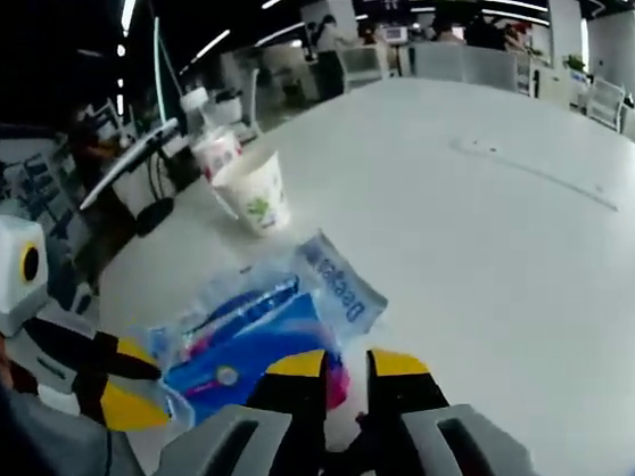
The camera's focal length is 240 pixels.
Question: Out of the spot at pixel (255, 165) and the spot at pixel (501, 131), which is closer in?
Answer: spot at pixel (255, 165)

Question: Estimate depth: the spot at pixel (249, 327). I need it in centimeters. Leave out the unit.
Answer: 15.0

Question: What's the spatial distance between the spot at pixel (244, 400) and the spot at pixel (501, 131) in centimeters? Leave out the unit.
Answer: 52.5

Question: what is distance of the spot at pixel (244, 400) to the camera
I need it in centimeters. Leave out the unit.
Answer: 12.8

